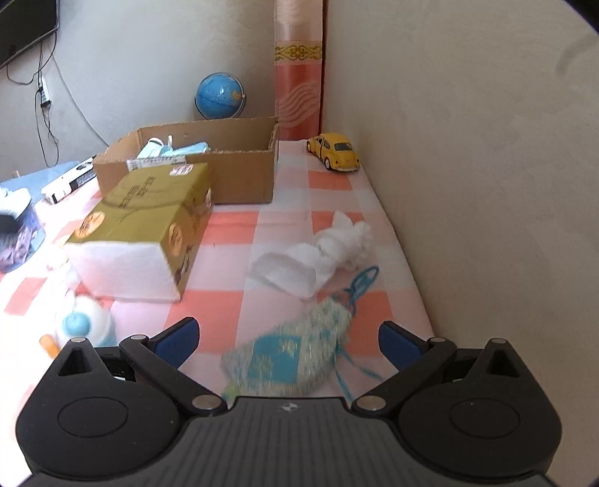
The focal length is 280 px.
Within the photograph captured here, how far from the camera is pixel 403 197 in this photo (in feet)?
0.84

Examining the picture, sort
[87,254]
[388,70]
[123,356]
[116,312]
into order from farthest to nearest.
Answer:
[388,70], [116,312], [87,254], [123,356]

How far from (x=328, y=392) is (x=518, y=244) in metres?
0.13

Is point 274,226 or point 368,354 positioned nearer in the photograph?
point 368,354

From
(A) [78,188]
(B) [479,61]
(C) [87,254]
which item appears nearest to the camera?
(B) [479,61]

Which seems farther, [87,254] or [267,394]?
[87,254]

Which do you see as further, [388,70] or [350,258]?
[388,70]

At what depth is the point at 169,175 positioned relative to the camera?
23.5 centimetres

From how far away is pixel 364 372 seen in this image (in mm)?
158

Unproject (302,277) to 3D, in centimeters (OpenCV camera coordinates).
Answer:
(0.9, 1.5, 20.2)

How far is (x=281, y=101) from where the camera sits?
0.77 m

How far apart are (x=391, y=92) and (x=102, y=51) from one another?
1447mm

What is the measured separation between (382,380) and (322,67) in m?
0.86

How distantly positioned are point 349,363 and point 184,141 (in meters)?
0.38

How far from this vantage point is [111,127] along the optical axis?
112.7cm

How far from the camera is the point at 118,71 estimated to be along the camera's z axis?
942 mm

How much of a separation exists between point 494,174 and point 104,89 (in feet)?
5.18

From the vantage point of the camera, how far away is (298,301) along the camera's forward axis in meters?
0.20

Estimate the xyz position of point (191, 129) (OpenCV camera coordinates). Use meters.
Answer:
(-0.147, -0.189, 0.367)

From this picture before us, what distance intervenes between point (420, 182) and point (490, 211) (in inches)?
3.82

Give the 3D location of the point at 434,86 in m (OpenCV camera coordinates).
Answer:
(0.117, -0.138, 0.173)

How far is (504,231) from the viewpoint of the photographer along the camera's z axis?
117 millimetres

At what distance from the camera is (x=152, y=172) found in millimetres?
244
